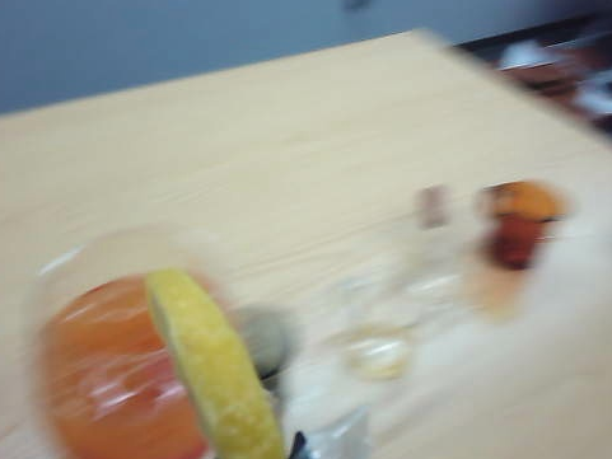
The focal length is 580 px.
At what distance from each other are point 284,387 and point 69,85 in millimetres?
1617

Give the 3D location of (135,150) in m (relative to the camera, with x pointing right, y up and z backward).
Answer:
(-0.182, 0.084, -0.623)

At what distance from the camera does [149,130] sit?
65.5 cm

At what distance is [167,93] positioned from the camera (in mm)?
719

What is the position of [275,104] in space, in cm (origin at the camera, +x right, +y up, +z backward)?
(-3.8, 15.5, -71.8)

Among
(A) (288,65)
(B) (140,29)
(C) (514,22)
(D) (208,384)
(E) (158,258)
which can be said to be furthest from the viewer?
(C) (514,22)

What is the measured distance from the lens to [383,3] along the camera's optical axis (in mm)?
2289

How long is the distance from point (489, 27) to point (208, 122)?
2.468 meters

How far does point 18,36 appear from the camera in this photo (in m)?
1.595

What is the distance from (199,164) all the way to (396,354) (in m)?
0.299

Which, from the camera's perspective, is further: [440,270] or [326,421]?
[440,270]

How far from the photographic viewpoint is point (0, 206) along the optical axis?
0.539 m

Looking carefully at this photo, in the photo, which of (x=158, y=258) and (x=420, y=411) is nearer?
(x=420, y=411)

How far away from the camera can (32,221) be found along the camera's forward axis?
527 millimetres

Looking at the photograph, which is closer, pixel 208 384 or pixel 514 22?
pixel 208 384

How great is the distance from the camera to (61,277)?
0.478 metres

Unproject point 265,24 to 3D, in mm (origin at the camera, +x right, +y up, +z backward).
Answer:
(-143, 723, -2040)

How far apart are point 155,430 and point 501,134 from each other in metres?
0.603

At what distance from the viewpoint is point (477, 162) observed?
25.60 inches

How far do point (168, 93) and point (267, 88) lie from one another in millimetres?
125

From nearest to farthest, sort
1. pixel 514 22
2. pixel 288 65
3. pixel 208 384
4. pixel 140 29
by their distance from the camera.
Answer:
pixel 208 384 < pixel 288 65 < pixel 140 29 < pixel 514 22

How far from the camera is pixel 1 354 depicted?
420 millimetres

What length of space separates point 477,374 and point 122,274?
0.968 feet
